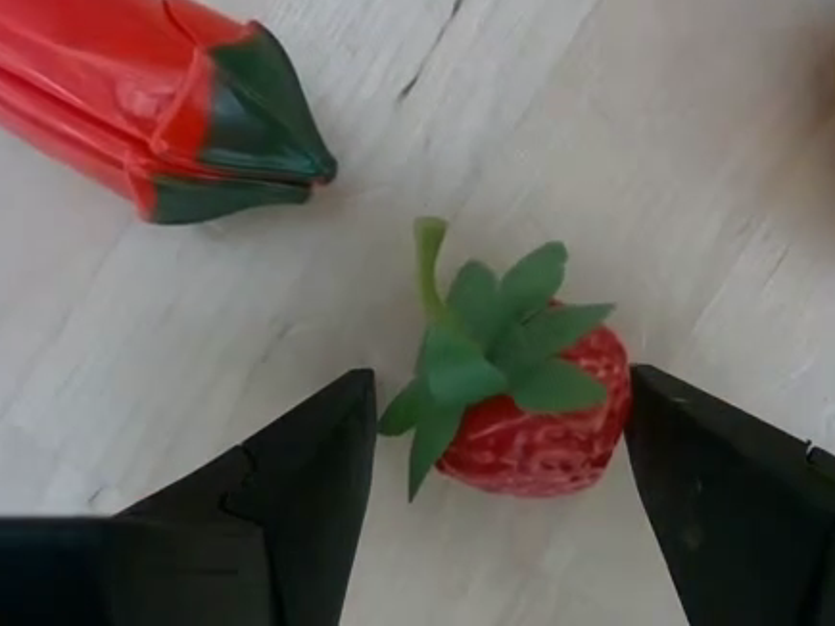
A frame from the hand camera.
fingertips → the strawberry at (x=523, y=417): 0.027 metres
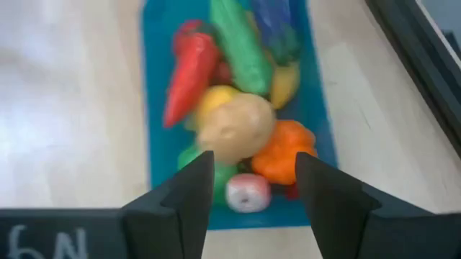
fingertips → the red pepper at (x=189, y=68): 0.096 metres
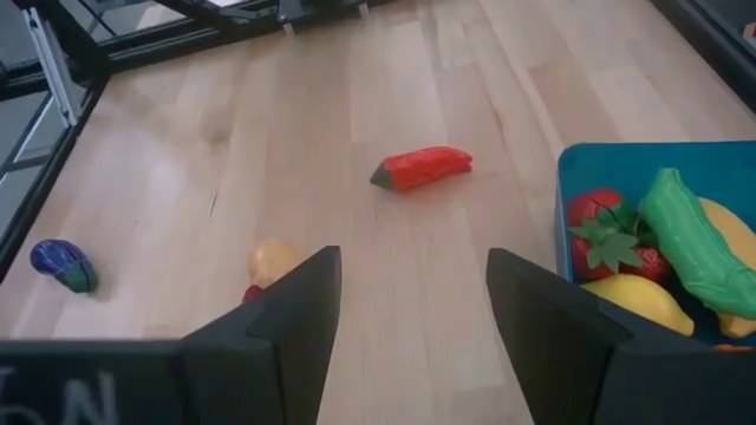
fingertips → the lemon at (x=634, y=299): 0.176 metres
